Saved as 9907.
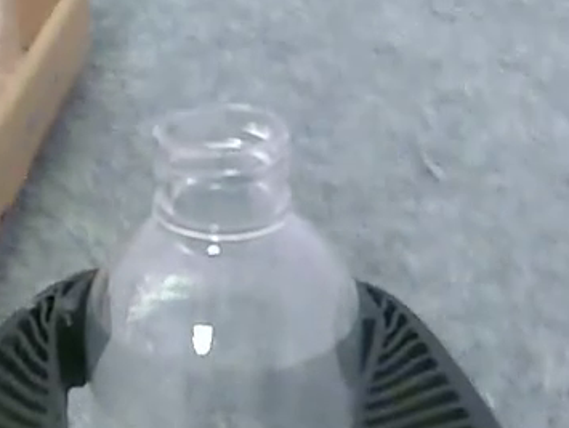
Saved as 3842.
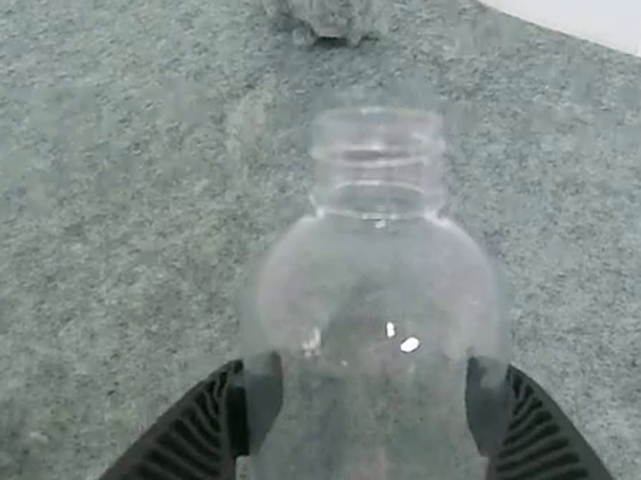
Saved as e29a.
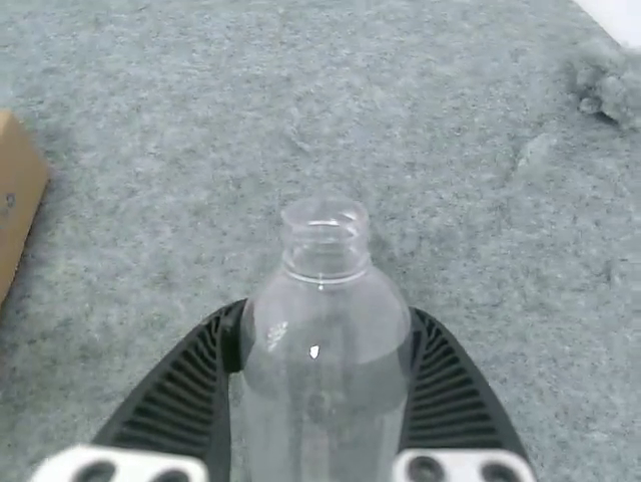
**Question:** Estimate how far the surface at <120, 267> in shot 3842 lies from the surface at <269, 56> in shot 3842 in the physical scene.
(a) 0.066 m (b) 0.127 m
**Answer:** (b) 0.127 m

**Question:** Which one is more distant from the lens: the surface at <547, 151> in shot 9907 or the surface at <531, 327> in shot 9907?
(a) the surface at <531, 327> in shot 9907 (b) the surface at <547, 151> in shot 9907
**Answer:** (b) the surface at <547, 151> in shot 9907

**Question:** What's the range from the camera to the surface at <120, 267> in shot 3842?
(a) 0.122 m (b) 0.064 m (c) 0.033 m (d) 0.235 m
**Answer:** (d) 0.235 m

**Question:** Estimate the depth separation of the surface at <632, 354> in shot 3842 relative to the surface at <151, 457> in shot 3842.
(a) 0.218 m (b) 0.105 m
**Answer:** (b) 0.105 m

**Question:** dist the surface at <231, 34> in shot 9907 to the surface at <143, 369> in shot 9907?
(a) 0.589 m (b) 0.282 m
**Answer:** (b) 0.282 m

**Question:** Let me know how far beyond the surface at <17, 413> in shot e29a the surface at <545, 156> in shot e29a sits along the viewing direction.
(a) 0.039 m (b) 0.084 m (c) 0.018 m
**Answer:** (b) 0.084 m

